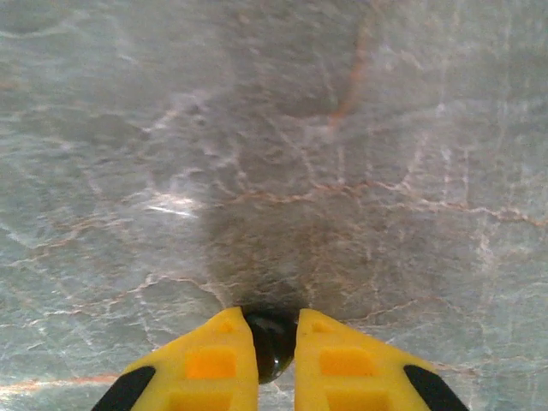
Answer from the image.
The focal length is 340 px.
The camera is separated from pixel <450, 257> by 8.1 centimetres.
In the real scene, pixel <450, 257> and pixel <238, 86> are separated by 6.3 centimetres, point to point.
The z-distance from the camera to pixel <238, 86> is 6.3 centimetres.
Along the camera's viewing axis, pixel <525, 300> is 8.6 centimetres out.
In this image, the depth of pixel <196, 173> is roughly 7.3 centimetres.
